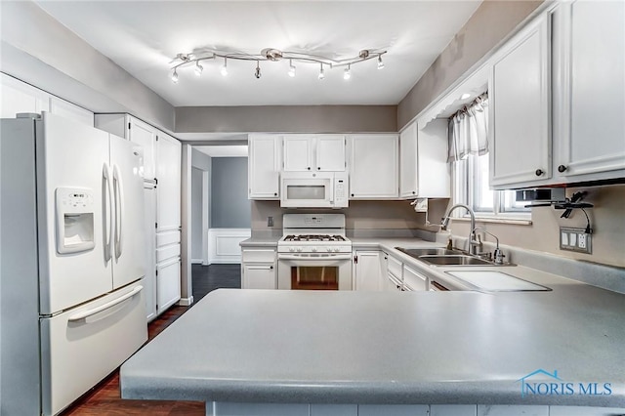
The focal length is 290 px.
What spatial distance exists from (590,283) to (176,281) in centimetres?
377

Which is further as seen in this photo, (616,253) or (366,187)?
(366,187)

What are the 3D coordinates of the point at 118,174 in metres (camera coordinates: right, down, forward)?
(-1.40, -0.24, 2.07)

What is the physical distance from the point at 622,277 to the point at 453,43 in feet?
5.58

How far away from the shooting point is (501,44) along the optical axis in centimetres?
148

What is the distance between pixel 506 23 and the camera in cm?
145

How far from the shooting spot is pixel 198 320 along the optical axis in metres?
0.84

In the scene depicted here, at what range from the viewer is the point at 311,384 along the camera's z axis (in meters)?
0.56

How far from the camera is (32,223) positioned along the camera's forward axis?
5.19 feet

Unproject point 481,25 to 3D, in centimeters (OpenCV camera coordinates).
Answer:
(99, -107, 168)

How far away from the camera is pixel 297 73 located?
8.50 feet

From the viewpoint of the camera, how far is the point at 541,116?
1.18 m

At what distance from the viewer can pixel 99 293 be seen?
6.22 ft

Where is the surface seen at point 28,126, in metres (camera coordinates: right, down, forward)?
(-1.57, -0.45, 1.58)

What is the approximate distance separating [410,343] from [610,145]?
92 cm

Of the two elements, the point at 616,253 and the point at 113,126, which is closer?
the point at 616,253

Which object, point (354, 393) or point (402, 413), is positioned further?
point (402, 413)

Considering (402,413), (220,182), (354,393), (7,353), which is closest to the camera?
(354,393)

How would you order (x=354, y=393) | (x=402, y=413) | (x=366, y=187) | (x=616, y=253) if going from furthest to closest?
(x=366, y=187), (x=616, y=253), (x=402, y=413), (x=354, y=393)

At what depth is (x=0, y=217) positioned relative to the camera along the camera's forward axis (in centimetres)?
159

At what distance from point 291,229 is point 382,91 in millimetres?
1910

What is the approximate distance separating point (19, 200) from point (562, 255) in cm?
293

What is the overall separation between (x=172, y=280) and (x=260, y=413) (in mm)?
3243
